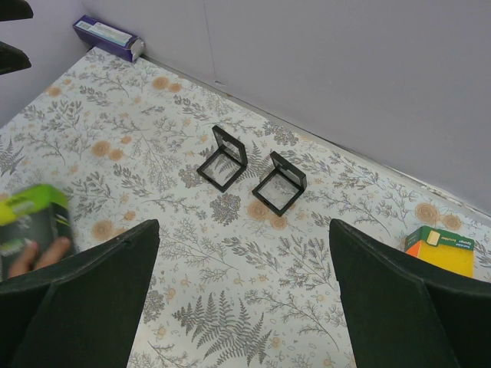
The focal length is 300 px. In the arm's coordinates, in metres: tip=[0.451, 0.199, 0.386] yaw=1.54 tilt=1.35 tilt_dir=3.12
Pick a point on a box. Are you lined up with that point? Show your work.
Box: at (446, 249)
Where the gripper would land, going straight down: (262, 305)
Gap right in the picture ≈ 0.262 m
Gap up in the picture ≈ 0.064 m
Picture right, in the arm's axes = (cos(yaw), sin(yaw)) = (cos(1.54), sin(1.54)) = (0.031, 1.000)
Picture up, in the arm's axes = (-sin(yaw), cos(yaw)) = (-1.000, 0.031)
Move = gap right × picture right + gap up × picture up = 0.262 × (0.031, 1.000) + 0.064 × (-1.000, 0.031) = (-0.056, 0.264) m
Target = tip + move = (0.451, 0.199) + (-0.056, 0.264) = (0.395, 0.463) m
Length of the move = √((-0.056)² + 0.264²) = 0.270 m
Lined up (within 0.02 m)? 0.270 ≥ 0.02, so no
